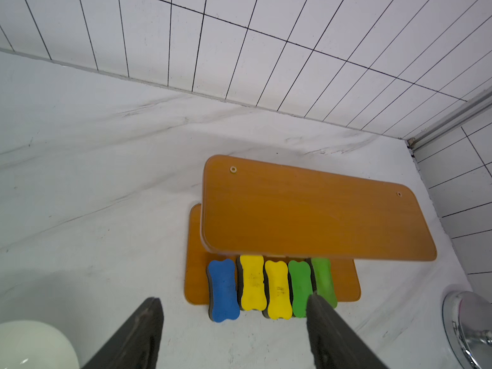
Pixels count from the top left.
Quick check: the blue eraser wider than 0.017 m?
Yes.
